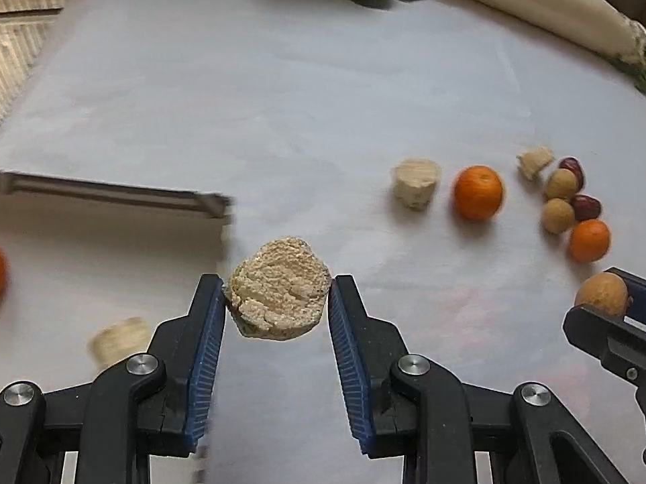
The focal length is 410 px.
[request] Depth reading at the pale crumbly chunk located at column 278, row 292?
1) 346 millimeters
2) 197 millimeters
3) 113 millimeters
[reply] 3
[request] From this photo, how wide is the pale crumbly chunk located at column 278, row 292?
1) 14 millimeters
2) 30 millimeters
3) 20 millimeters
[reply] 2
